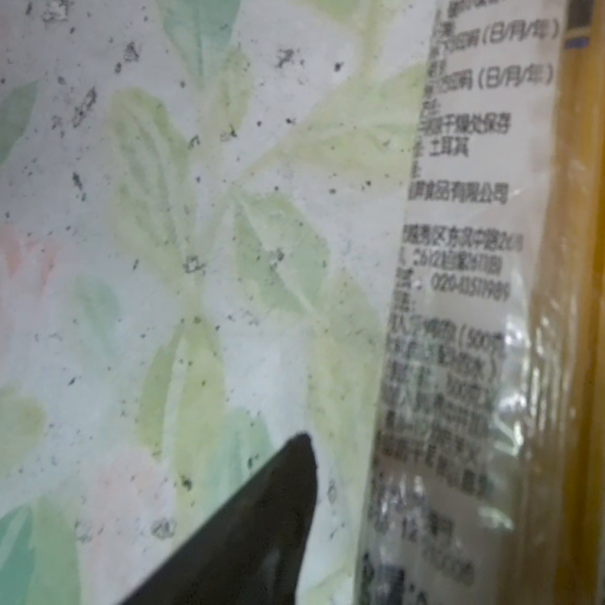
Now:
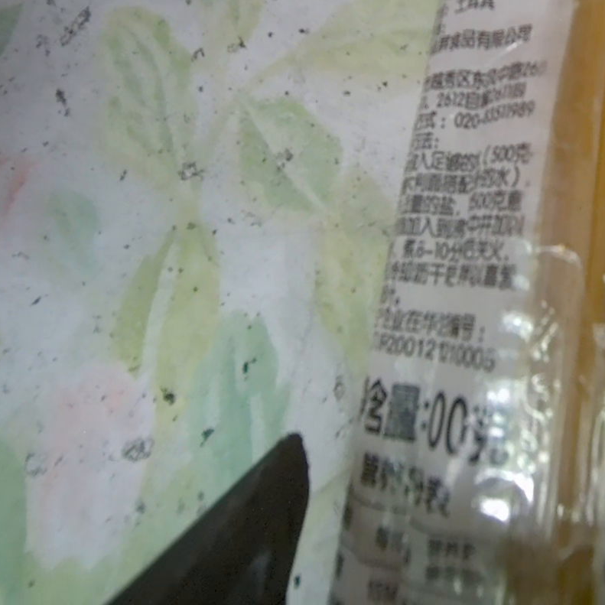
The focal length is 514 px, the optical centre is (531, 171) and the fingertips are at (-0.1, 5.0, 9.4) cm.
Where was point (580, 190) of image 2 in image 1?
[557, 409]
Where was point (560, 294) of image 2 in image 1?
[536, 524]
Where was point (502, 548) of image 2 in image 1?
out of view
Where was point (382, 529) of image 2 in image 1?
out of view
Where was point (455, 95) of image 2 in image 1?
[431, 253]
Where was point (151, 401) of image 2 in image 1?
[172, 486]
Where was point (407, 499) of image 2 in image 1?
out of view
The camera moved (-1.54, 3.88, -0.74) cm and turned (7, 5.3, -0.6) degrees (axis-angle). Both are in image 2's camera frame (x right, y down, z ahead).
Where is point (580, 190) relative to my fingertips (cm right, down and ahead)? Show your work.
In image 1: (557, 409)
Lens distortion: small
Corrected for the turn = (557, 409) rotated by (-7, -5.3, 0.6) degrees = (506, 490)
Parallax in y = 490 − 190 = 300 px
Pixels from centre = 490 − 171 = 319 px
Depth = (focal length × move down − pixels from centre × move ahead) / parallax = (514 × 3.88 − 319 × (-0.74)) / 300 = (1994.32 − (-236.06)) / 300 = 2230.38 / 300 = 7.4 cm
Right of the camera = (x − centre x) × depth / focal length = (580 − 531) × 7.4 / 514 = 0.7 cm
Down from the camera = (y − centre y) × depth / focal length = (190 − 171) × 7.4 / 514 = 0.3 cm
Offset = (right, down, depth) − fingertips = (0.7, 0.3, 7.4) − (-0.1, 5.0, 9.4) = (0.8, -4.7, -2.0) cm
Would closing now pinch that exact spot? no
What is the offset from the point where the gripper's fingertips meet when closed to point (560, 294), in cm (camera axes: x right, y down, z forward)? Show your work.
In image 1: (536, 524)
Lens distortion: small
Corrected for the turn = (536, 524) rotated by (-7, -5.3, 0.6) degrees = (482, 627)
Parallax in y = 627 − 294 = 333 px
Pixels from centre = 627 − 171 = 456 px
Depth = (focal length × move down − pixels from centre × move ahead) / parallax = (514 × 3.88 − 456 × (-0.74)) / 333 = (1994.32 − (-337.44)) / 333 = 2331.76 / 333 = 7.0 cm
Right of the camera = (x − centre x) × depth / focal length = (560 − 531) × 7.0 / 514 = 0.4 cm
Down from the camera = (y − centre y) × depth / focal length = (294 − 171) × 7.0 / 514 = 1.7 cm
Offset = (right, down, depth) − fingertips = (0.4, 1.7, 7.0) − (-0.1, 5.0, 9.4) = (0.5, -3.3, -2.4) cm
Would closing now pinch that exact spot? no
